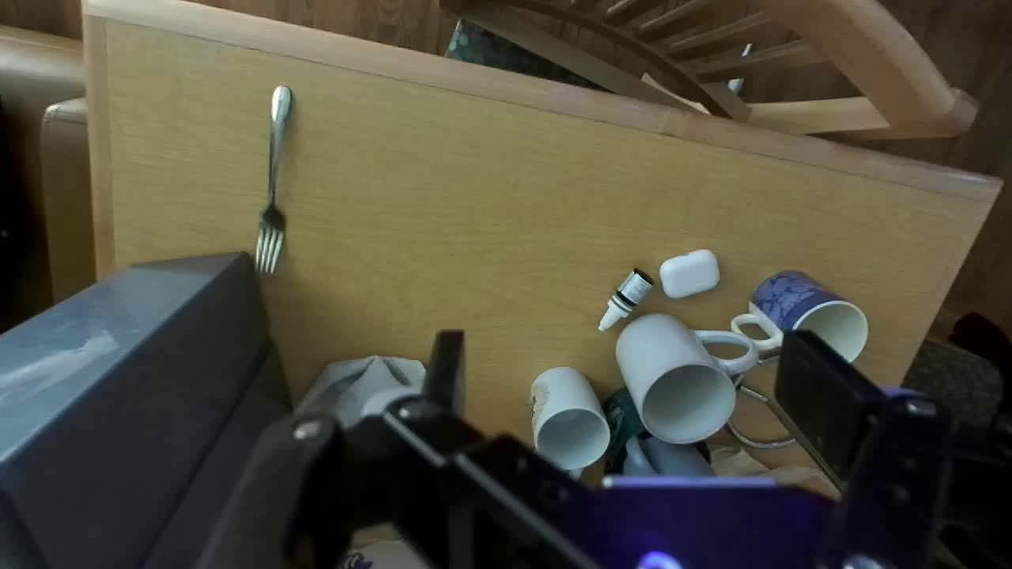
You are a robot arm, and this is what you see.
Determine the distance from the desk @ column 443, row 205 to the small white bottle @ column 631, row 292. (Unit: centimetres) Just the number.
20
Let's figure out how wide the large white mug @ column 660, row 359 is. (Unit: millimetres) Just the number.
109
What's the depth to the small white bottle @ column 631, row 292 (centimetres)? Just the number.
58
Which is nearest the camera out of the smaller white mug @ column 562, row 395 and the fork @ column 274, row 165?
fork
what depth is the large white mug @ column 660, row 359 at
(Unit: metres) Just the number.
0.53
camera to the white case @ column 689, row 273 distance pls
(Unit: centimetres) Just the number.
57
